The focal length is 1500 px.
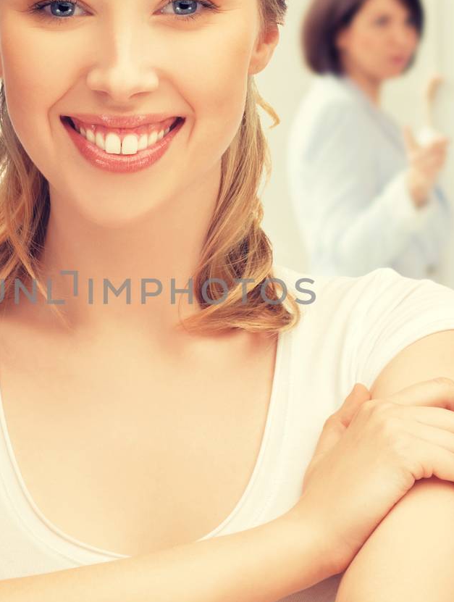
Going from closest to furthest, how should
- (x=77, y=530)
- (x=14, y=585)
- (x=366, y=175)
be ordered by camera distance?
1. (x=14, y=585)
2. (x=77, y=530)
3. (x=366, y=175)

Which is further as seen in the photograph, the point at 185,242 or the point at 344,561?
the point at 185,242

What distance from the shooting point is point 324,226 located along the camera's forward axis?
3.70 metres

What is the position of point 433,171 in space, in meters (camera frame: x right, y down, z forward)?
(0.52, -0.33, 3.81)

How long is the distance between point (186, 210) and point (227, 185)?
63 mm

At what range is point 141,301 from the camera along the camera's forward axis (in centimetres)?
121

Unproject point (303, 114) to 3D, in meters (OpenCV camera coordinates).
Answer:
(0.19, -0.46, 3.74)

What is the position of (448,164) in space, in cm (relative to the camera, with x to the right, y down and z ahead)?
(59, -36, 402)

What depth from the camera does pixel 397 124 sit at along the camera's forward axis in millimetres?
3975

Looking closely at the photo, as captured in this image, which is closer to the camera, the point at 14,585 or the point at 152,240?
the point at 14,585

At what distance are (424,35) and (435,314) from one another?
9.79 feet

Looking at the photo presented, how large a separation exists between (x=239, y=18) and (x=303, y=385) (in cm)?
29

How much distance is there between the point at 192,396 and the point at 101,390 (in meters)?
0.07

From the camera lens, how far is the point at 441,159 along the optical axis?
3.82m

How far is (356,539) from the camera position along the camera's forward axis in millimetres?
998

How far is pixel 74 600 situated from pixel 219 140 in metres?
0.36

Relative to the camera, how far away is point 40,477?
3.66 feet

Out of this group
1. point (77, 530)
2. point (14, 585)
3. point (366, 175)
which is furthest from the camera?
point (366, 175)

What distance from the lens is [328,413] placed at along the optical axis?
1.17 m

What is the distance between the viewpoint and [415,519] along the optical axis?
99cm

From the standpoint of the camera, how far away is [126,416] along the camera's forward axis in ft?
3.83

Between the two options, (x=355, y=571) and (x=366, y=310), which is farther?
(x=366, y=310)

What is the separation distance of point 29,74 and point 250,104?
28 cm
